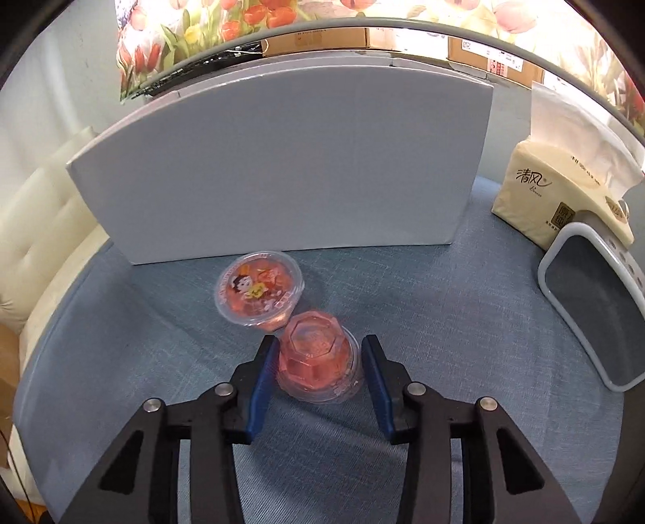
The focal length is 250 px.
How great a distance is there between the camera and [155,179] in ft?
0.403

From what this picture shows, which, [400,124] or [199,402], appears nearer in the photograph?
[199,402]

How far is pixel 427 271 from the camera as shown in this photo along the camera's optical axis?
157 millimetres

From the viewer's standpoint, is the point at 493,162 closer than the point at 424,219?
No

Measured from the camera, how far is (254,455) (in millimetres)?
99

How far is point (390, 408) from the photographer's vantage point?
7.0cm

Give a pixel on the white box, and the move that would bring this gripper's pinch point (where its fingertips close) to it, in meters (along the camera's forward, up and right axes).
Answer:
(282, 161), offset (-0.007, 0.099, -0.020)

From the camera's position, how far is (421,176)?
126 millimetres

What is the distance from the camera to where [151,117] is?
3.53 inches

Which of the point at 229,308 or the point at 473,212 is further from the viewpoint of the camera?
the point at 473,212

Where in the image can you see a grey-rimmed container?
(597, 306)

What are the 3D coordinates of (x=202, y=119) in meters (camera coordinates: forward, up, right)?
(0.097, 0.081, -0.059)

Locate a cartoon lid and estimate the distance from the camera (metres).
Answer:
(260, 292), 0.122 metres

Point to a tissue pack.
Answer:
[564, 190]

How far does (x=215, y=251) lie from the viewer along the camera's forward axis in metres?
0.178

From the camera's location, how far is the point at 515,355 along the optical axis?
0.111 meters

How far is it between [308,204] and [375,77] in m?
0.084

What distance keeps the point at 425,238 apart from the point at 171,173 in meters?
0.175

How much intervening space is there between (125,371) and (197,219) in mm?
122

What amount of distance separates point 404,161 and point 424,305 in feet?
0.282

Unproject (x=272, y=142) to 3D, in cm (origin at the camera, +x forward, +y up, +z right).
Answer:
(11.2, 7.0, -2.3)
